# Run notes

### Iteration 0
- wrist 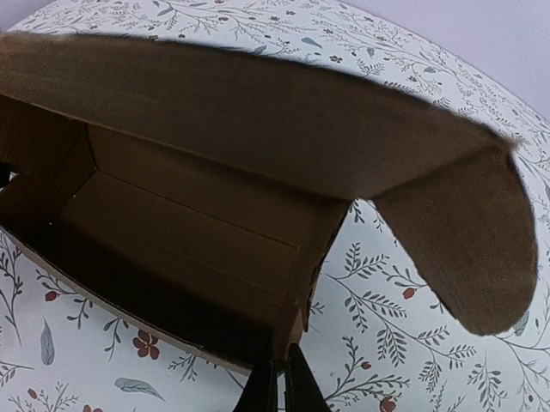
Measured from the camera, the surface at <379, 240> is 20.6 cm away.
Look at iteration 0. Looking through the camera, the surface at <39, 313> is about 14.3 cm away.

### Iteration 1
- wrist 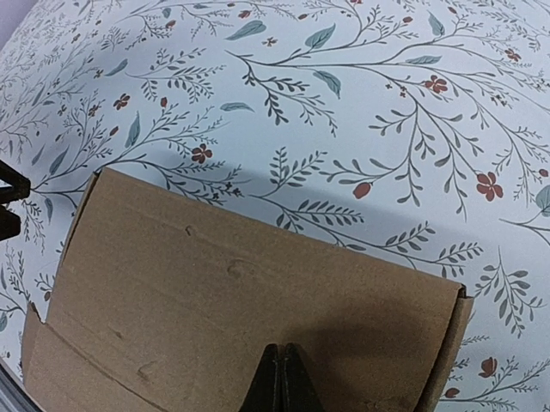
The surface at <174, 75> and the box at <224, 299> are 18.5 cm apart.
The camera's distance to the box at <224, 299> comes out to 10.3 cm.
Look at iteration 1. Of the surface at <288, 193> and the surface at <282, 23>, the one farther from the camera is the surface at <282, 23>.
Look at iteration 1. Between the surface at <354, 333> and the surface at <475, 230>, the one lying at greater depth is the surface at <475, 230>.

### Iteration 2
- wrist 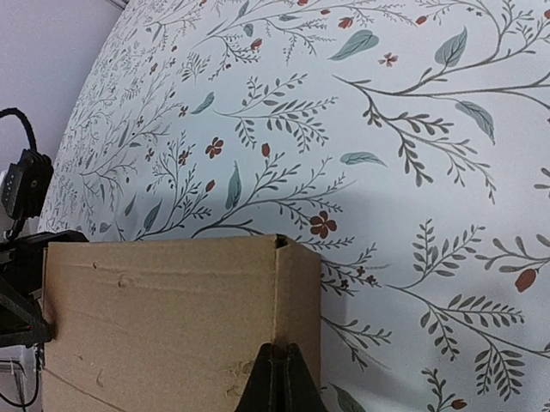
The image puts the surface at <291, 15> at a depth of 20.1 cm.
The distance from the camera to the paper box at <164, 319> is 11.2 cm.
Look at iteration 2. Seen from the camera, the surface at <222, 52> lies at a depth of 23.8 cm.
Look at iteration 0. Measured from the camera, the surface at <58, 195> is 17.5 cm away.

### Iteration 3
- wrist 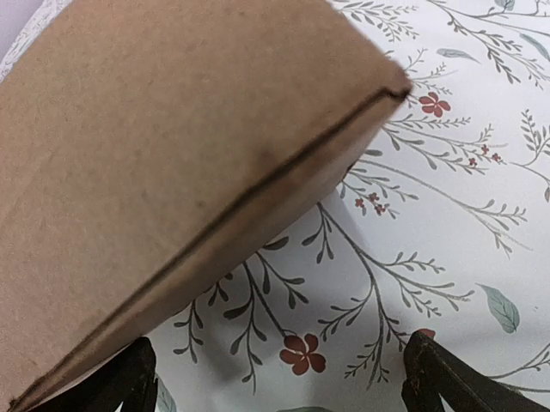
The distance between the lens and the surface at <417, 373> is 8.2 cm.
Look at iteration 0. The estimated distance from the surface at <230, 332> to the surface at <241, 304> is 2.0 cm.
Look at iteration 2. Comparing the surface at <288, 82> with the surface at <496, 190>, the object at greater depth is the surface at <288, 82>.
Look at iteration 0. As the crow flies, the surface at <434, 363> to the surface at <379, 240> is 10.1 cm.
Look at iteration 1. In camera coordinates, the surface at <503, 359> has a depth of 11.3 cm.
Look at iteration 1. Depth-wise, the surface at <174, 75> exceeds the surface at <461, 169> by 6.3 cm.
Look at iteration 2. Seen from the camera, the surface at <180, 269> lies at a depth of 11.4 cm.
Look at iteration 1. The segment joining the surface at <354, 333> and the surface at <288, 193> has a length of 9.1 cm.
